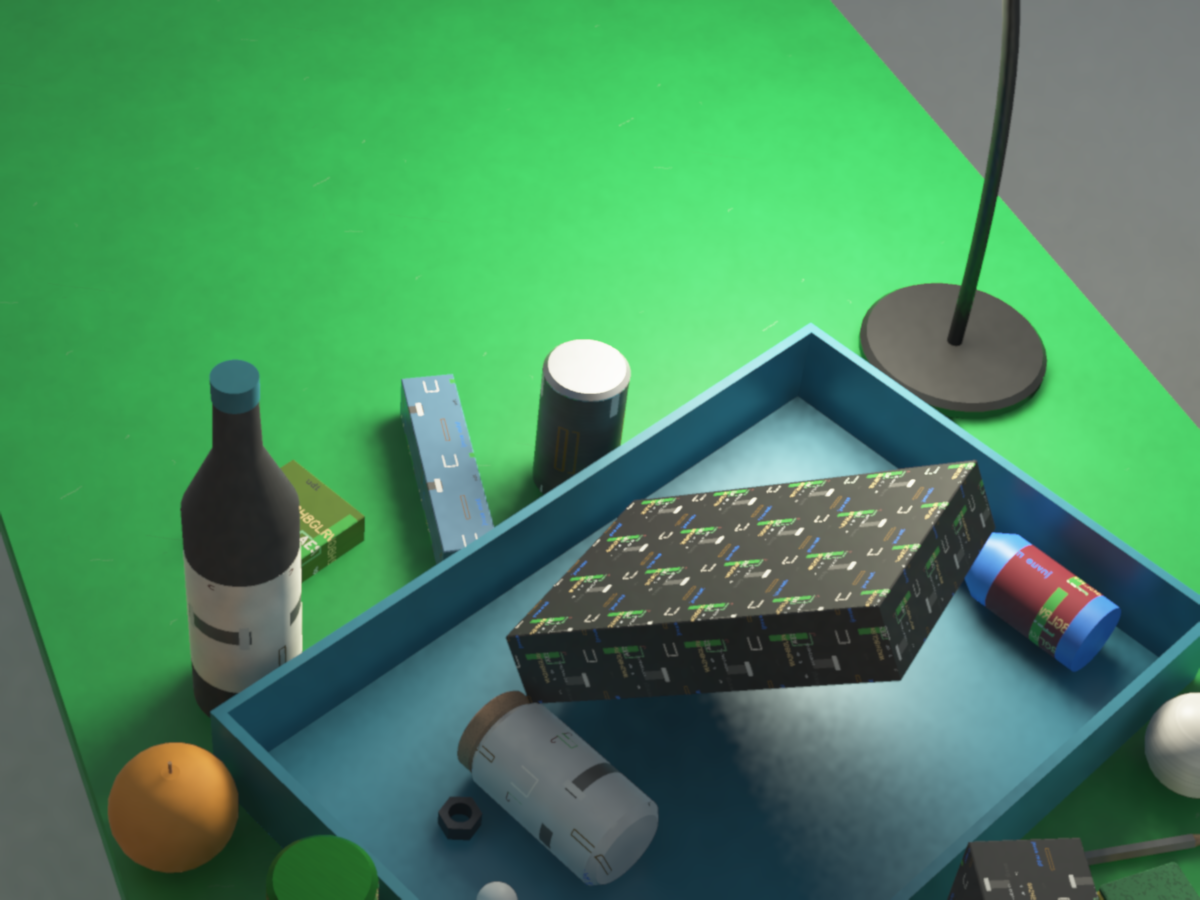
the jar at [558, 787] to the nut at [459, 808] straight line	9 centimeters
nearer of the box at [443, 464] and the jar at [558, 787]	The jar
lens-to-nut at [459, 808] distance	144 centimeters
the spot at pixel [507, 582] camera distance	158 centimeters
range to the spot at pixel [761, 475]	170 centimeters
closest to lens, the spot at pixel [665, 899] or the spot at pixel [63, 138]	The spot at pixel [665, 899]
